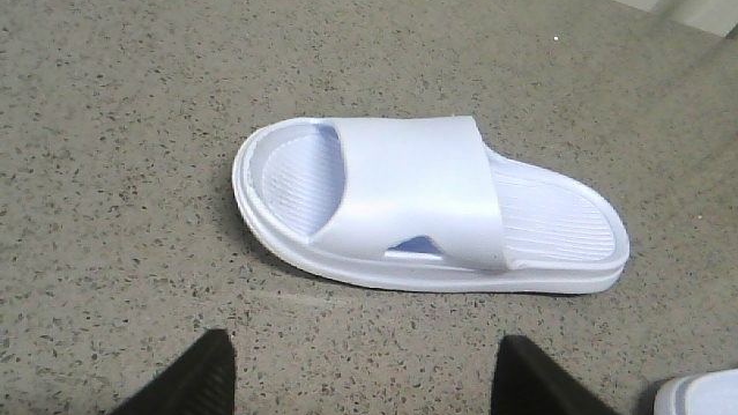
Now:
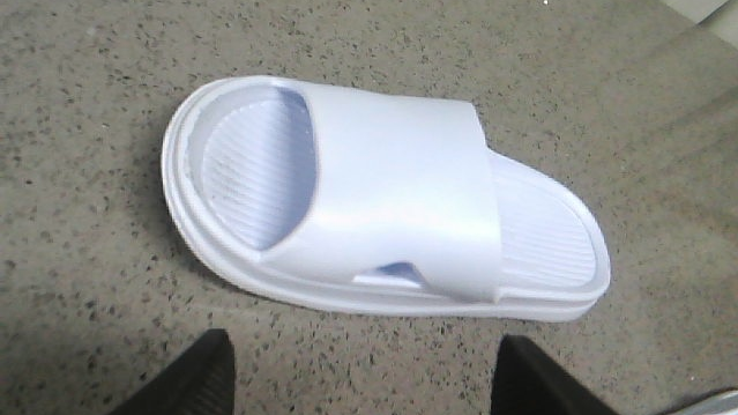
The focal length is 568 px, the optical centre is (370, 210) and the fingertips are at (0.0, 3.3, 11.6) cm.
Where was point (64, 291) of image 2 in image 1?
[173, 277]
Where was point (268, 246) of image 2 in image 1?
[314, 232]
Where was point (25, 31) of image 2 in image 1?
[133, 109]
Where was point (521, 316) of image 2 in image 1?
[549, 289]
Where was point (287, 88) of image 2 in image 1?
[321, 124]
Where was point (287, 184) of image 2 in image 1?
[326, 193]
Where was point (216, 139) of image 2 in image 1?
[271, 164]
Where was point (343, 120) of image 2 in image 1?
[366, 139]
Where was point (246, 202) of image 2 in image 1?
[296, 206]
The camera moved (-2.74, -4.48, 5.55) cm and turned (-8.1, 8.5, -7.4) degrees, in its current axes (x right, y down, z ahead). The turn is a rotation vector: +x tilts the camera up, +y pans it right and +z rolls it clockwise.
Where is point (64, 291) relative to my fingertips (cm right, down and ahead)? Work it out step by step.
In image 1: (173, 277)
Lens distortion: small
With the camera's turn undone = (173, 277) rotated by (8.1, -8.5, 7.4) degrees = (71, 165)
Parallax in y = 165 - 291 = -126 px
Pixels from centre = 165 - 210 = -45 px
Depth = (focal length × move down - pixels from centre × move ahead) / parallax = (568 × (-4.48) - (-45) × 5.55) / (-126) = (-2544.64 - (-249.75)) / (-126) = -2294.89 / (-126) = 18.2 cm
Right of the camera = (x - centre x) × depth / focal length = (64 - 370) × 18.2 / 568 = -9.8 cm
Down from the camera = (y - centre y) × depth / focal length = (291 - 210) × 18.2 / 568 = 2.6 cm
Offset = (right, down, depth) - fingertips = (-9.8, 2.6, 18.2) - (0.0, 3.3, 11.6) = (-9.8, -0.7, 6.6) cm
Between the fingers? no
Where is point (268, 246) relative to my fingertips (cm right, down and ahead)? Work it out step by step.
In image 1: (314, 232)
Lens distortion: small
With the camera's turn undone = (314, 232) rotated by (8.1, -8.5, 7.4) degrees = (229, 138)
Parallax in y = 138 - 246 = -108 px
Pixels from centre = 138 - 210 = -72 px
Depth = (focal length × move down - pixels from centre × move ahead) / parallax = (568 × (-4.48) - (-72) × 5.55) / (-108) = (-2544.64 - (-399.6)) / (-108) = -2145.04 / (-108) = 19.9 cm
Right of the camera = (x - centre x) × depth / focal length = (268 - 370) × 19.9 / 568 = -3.6 cm
Down from the camera = (y - centre y) × depth / focal length = (246 - 210) × 19.9 / 568 = 1.3 cm
Offset = (right, down, depth) - fingertips = (-3.6, 1.3, 19.9) - (0.0, 3.3, 11.6) = (-3.6, -2.0, 8.3) cm
Between the fingers? no
